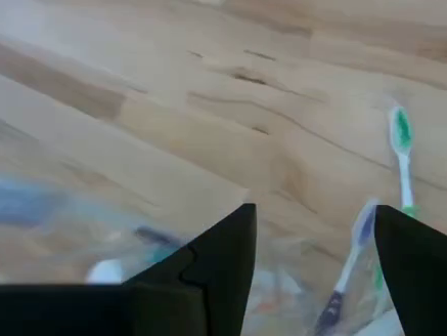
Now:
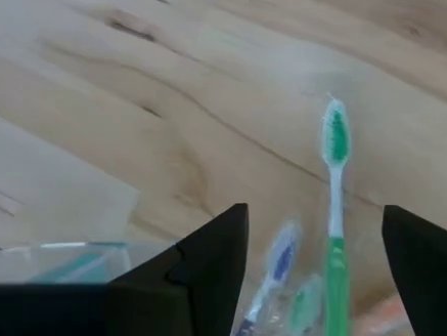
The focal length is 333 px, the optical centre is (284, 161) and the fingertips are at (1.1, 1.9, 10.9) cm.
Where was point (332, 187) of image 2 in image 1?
[402, 170]
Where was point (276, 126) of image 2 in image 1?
[353, 132]
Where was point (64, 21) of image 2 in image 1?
[205, 78]
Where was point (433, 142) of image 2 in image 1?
out of view
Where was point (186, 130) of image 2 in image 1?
[286, 142]
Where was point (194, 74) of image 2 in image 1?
[293, 102]
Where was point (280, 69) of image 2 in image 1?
[355, 92]
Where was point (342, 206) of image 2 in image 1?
[410, 184]
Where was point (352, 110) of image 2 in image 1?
[411, 114]
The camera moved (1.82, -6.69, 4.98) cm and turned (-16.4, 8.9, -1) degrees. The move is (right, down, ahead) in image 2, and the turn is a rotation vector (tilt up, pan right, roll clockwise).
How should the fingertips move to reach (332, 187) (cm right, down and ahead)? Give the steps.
In image 1: (402, 170)
Lens distortion: small
Without the rotation = (402, 170) rotated by (16.4, -8.9, 1) degrees = (350, 76)
Parallax in y = 76 - 187 = -111 px
Pixels from centre = 76 - 161 = -85 px
Depth = (focal length × move down - pixels from centre × move ahead) / parallax = (333 × (-6.69) - (-85) × 4.98) / (-111) = (-2227.77 - (-423.3)) / (-111) = -1804.47 / (-111) = 16.3 cm
Right of the camera = (x - centre x) × depth / focal length = (332 - 284) × 16.3 / 333 = 2.3 cm
Down from the camera = (y - centre y) × depth / focal length = (187 - 161) × 16.3 / 333 = 1.3 cm
From the fingertips = (right, down, depth) - fingertips = (2.3, 1.3, 16.3) - (1.1, 1.9, 10.9) = (1.2, -0.6, 5.4) cm
If I closed now, would that point be between the fingertips? no
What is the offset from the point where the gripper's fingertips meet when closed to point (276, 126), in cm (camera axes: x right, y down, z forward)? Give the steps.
In image 1: (353, 132)
Lens distortion: small
Without the rotation = (353, 132) rotated by (16.4, -8.9, 1) degrees = (304, 33)
Parallax in y = 33 - 126 = -93 px
Pixels from centre = 33 - 161 = -128 px
Depth = (focal length × move down - pixels from centre × move ahead) / parallax = (333 × (-6.69) - (-128) × 4.98) / (-93) = (-2227.77 - (-637.44)) / (-93) = -1590.33 / (-93) = 17.1 cm
Right of the camera = (x - centre x) × depth / focal length = (276 - 284) × 17.1 / 333 = -0.4 cm
Down from the camera = (y - centre y) × depth / focal length = (126 - 161) × 17.1 / 333 = -1.8 cm
From the fingertips = (right, down, depth) - fingertips = (-0.4, -1.8, 17.1) - (1.1, 1.9, 10.9) = (-1.5, -3.7, 6.2) cm
If I closed now, would that point be between the fingertips? no
